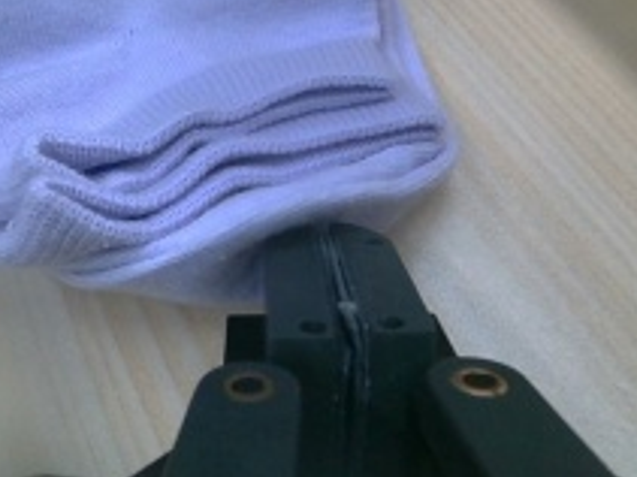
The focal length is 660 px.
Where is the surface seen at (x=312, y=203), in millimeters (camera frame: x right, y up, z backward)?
(-1, 5, -92)

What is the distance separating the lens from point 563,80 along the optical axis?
135 millimetres

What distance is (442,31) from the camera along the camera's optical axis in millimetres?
141

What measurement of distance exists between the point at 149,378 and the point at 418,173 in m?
0.056

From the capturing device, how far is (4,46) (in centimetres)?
10.7

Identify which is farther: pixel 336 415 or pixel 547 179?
pixel 547 179

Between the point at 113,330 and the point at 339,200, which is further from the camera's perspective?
the point at 113,330

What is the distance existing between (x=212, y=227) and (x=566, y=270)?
0.212 ft

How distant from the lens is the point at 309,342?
6.9cm

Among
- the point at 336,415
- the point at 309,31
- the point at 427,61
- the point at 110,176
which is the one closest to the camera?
the point at 336,415

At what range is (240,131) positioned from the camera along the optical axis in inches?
3.78

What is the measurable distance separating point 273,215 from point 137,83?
35 millimetres

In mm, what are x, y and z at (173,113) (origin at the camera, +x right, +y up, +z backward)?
(-22, 19, -96)

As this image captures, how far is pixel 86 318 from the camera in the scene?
0.379 feet

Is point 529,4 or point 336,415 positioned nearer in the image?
point 336,415

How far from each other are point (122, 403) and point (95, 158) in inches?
1.72

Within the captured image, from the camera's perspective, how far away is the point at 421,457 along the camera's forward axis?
7.1cm

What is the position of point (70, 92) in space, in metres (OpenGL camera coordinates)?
(-0.040, 0.024, -0.104)

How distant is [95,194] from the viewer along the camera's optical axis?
0.284 feet

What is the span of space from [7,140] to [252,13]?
45 mm

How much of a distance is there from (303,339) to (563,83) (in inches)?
3.63

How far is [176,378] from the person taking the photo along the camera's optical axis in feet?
0.364

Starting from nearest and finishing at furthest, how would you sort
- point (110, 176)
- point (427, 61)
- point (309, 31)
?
point (110, 176), point (309, 31), point (427, 61)
